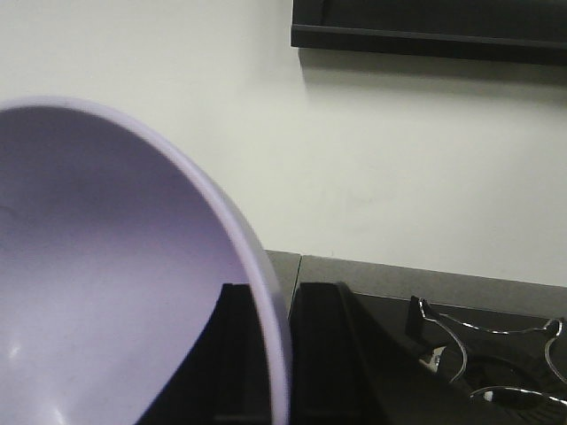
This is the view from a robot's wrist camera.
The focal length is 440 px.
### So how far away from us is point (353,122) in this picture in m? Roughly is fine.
0.62

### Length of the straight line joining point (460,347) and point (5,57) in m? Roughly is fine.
0.72

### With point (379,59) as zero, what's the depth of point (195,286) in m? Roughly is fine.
-0.44

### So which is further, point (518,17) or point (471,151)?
point (471,151)

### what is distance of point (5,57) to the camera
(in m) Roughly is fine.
0.66

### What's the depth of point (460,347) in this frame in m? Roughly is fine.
0.42

